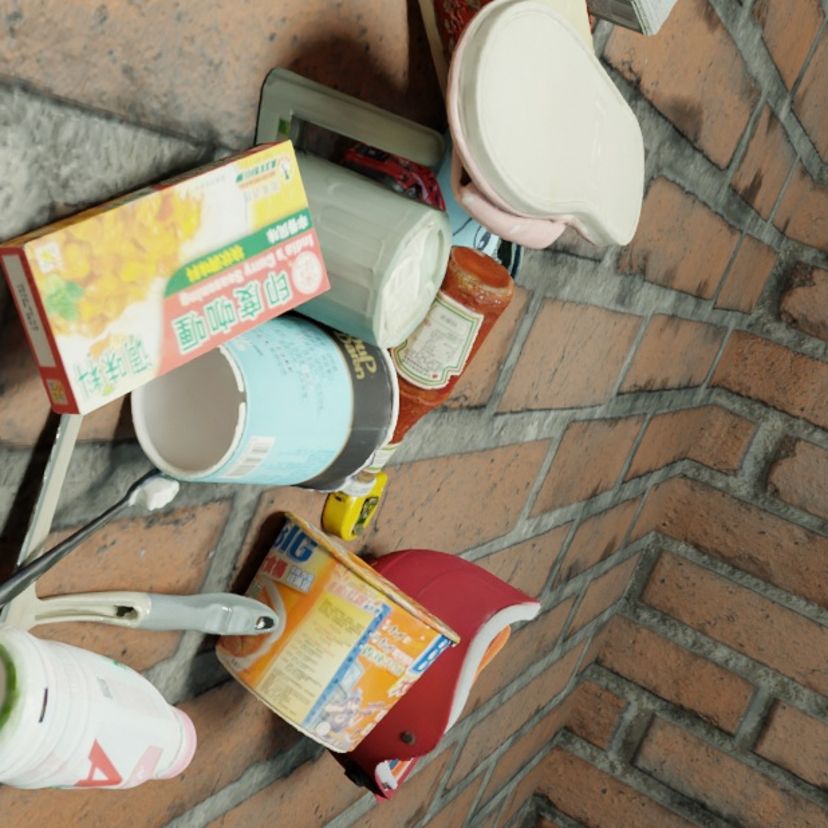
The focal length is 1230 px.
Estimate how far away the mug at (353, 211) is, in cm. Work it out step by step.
Edge pixels: (276, 69), (397, 345)
True size ≈ 15.8 cm
Size in the image = √((397 - 276)² + (345 - 69)²) = 301 px
Distance from the camera = focal length · true size / size in the image = 1230 · 15.8 / 301 = 64.6 cm
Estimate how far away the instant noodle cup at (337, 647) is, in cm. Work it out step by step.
Edge pixels: (286, 513), (456, 644)
True size ≈ 15.1 cm
Size in the image = √((456 - 286)² + (644 - 513)²) = 215 px
Distance from the camera = focal length · true size / size in the image = 1230 · 15.1 / 215 = 86.4 cm
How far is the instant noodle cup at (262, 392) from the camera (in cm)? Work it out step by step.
Edge pixels: (131, 394), (397, 410)
True size ≈ 14.4 cm
Size in the image = √((397 - 131)² + (410 - 394)²) = 266 px
Distance from the camera = focal length · true size / size in the image = 1230 · 14.4 / 266 = 66.6 cm
